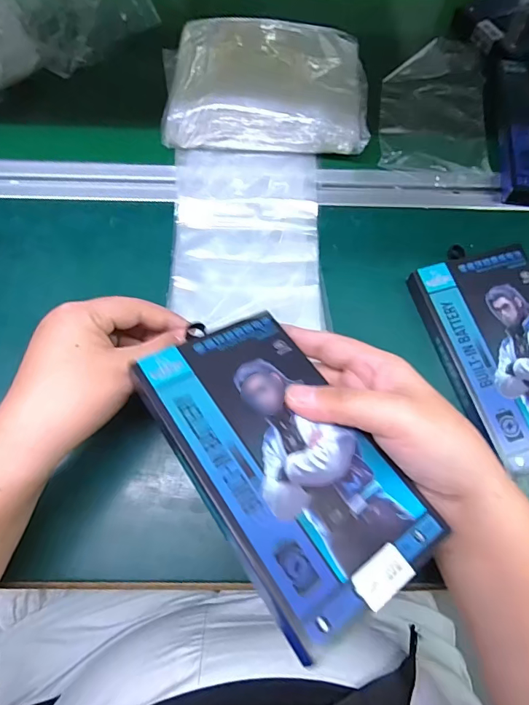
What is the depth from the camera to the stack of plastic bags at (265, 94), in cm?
39.6
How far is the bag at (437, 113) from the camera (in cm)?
42.3
